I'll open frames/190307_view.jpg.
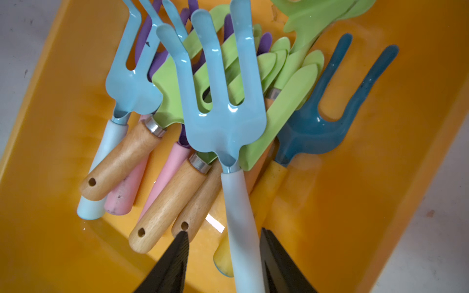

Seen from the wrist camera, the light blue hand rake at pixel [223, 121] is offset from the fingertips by 0.5 centimetres to the left.
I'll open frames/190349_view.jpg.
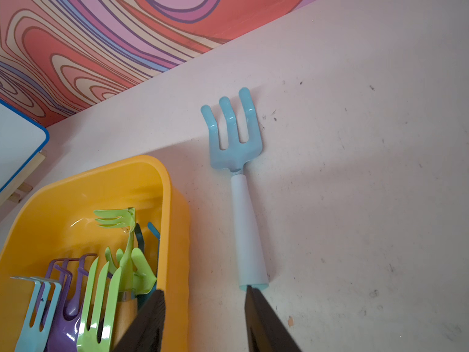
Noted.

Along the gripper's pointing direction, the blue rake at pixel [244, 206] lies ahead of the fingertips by 11.0 centimetres.
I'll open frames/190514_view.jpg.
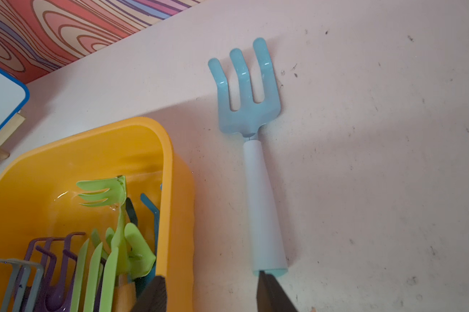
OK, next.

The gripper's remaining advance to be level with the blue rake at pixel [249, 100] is 18.5 centimetres.
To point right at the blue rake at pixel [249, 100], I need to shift 3.2 centimetres to the right and 1.9 centimetres up.
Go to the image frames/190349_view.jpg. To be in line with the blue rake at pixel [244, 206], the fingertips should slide 3.3 centimetres to the right.
